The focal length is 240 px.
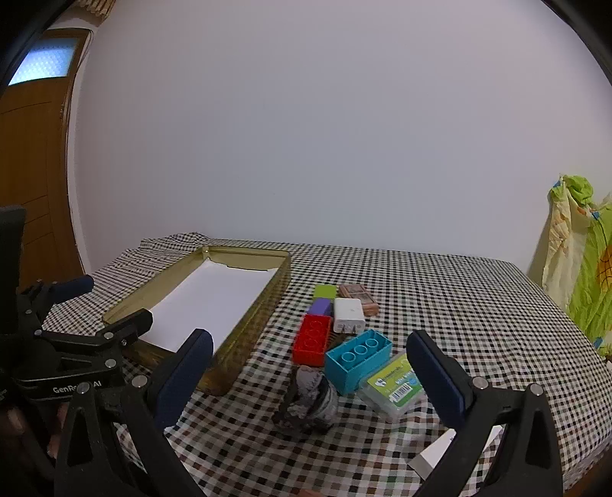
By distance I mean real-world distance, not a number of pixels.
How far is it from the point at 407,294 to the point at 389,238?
0.176 meters

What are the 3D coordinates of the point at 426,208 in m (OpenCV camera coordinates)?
(0.252, -0.105, 0.457)

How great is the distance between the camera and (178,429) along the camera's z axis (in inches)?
5.61

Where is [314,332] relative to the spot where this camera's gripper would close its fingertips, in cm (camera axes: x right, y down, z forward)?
(0.5, 4.1, 10.8)

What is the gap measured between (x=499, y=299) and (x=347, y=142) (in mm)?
435

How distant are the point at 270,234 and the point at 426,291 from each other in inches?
14.34

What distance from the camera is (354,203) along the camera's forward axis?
489 millimetres

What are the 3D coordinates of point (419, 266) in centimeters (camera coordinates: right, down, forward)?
(23.6, 1.9, 47.2)

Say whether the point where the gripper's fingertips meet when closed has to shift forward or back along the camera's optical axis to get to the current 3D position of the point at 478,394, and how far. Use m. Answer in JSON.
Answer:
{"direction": "back", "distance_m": 0.075}

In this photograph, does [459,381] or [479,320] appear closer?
[459,381]

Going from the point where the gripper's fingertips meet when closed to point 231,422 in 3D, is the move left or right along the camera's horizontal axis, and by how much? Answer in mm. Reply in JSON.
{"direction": "left", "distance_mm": 69}

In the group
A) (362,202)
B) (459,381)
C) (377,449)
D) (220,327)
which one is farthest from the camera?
(362,202)

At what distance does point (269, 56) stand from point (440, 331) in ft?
2.029

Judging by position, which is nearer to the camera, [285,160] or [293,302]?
[293,302]

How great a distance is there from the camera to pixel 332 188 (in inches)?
19.02

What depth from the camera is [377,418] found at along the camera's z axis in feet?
0.560

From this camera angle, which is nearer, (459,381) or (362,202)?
(459,381)

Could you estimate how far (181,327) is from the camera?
0.270 m

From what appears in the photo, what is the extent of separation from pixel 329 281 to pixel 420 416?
0.278 m

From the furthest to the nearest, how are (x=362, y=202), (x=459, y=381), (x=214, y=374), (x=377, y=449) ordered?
1. (x=362, y=202)
2. (x=214, y=374)
3. (x=377, y=449)
4. (x=459, y=381)

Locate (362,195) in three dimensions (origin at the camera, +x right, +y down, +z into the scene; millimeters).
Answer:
(111, -132, 478)

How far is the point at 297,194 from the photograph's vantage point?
1.651ft

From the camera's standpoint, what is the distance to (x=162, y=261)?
0.476 meters

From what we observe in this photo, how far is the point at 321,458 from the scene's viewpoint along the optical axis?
0.444ft

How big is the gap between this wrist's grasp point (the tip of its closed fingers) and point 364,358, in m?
0.101

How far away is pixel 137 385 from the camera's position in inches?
2.20

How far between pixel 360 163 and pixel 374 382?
0.404 metres
